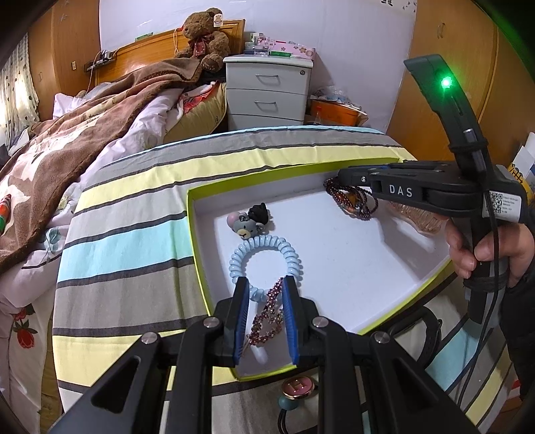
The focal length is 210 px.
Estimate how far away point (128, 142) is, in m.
0.40
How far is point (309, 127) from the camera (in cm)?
32.9
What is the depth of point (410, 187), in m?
0.10
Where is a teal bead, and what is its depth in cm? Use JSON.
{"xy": [288, 402], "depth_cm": 9.2}
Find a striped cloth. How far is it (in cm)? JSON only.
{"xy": [134, 234], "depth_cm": 17.1}
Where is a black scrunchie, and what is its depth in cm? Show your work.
Position in the image: (259, 212)
Endpoints: (254, 205), (263, 224)
Size in pixels = √((263 − 254)² + (224 − 205)²) = 21 px
True size ≈ 1.8 cm
Depth = focal length × true size ÷ size in pixels = 210 × 1.8 ÷ 21 = 18.0 cm
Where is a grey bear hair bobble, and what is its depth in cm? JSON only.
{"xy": [244, 227], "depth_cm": 15.8}
